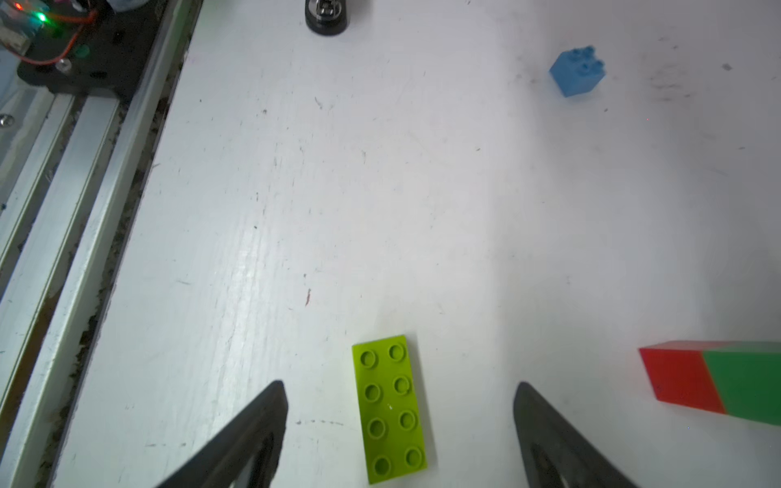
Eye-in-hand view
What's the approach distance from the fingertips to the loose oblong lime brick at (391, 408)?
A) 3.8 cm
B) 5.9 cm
A
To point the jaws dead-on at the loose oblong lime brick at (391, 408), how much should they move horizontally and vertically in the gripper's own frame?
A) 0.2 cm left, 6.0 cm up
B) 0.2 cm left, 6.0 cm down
B
